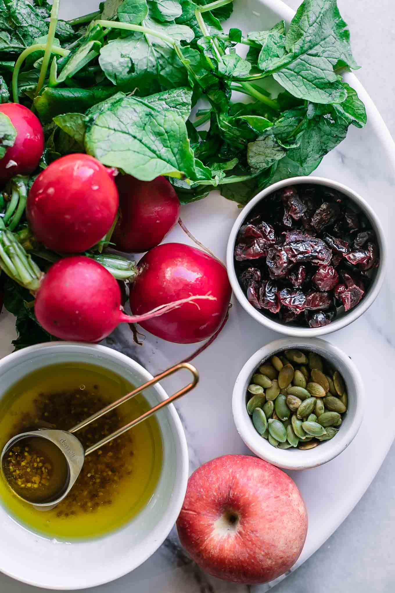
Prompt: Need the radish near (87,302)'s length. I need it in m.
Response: 0.089

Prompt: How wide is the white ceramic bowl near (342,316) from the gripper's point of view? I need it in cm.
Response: 8.8

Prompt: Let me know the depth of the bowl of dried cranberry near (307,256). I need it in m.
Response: 0.452

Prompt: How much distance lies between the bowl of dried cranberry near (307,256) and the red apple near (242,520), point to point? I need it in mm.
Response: 150

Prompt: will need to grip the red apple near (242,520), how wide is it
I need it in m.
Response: 0.075

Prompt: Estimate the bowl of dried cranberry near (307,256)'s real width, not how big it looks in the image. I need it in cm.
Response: 9.0

